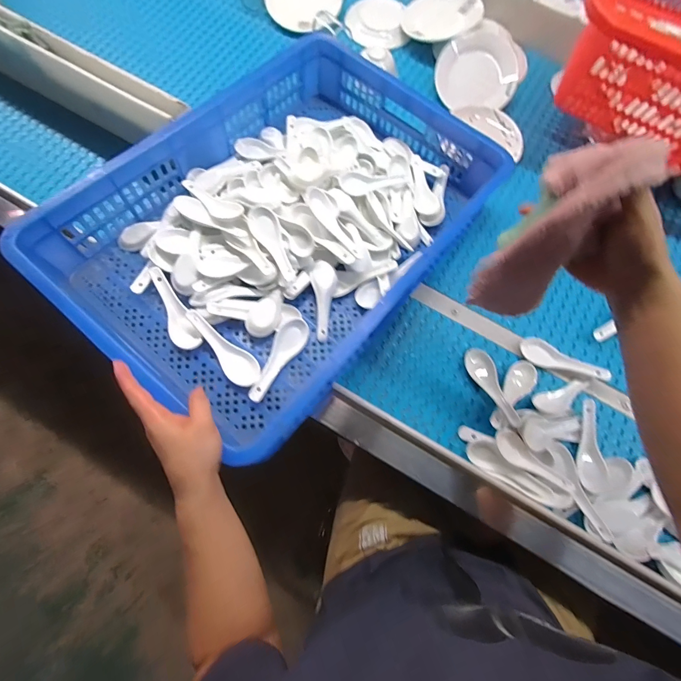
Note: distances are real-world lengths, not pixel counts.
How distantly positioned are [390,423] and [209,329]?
10.84 inches

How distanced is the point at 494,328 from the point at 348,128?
434 mm

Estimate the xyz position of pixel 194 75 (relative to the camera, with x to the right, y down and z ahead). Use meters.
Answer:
(-0.292, -0.531, 0.683)

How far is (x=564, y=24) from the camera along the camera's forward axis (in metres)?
0.68

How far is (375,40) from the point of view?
2.412 feet

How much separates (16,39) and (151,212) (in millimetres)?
339

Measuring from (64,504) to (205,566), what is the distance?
50.01 inches

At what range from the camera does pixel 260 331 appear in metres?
0.46

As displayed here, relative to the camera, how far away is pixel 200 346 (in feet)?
1.53

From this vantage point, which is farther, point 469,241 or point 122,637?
point 122,637

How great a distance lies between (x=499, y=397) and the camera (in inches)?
19.22

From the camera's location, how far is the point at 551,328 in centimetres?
55.6

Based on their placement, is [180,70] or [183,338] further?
[180,70]

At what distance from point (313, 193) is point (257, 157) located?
17.6cm

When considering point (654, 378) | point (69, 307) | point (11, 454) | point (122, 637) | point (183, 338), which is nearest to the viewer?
point (654, 378)

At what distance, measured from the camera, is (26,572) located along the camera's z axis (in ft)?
3.91

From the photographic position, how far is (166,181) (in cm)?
52.2

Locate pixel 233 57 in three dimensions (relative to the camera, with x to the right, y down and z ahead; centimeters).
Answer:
(-21.9, -58.3, 70.0)

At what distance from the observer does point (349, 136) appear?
587 millimetres

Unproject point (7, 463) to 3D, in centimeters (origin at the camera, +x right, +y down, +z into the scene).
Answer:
(-124.2, 46.0, 126.8)

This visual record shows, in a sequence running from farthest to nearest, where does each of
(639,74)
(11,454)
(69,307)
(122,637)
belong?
(11,454)
(122,637)
(639,74)
(69,307)

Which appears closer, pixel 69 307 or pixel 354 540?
pixel 69 307

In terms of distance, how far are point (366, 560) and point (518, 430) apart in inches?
11.14
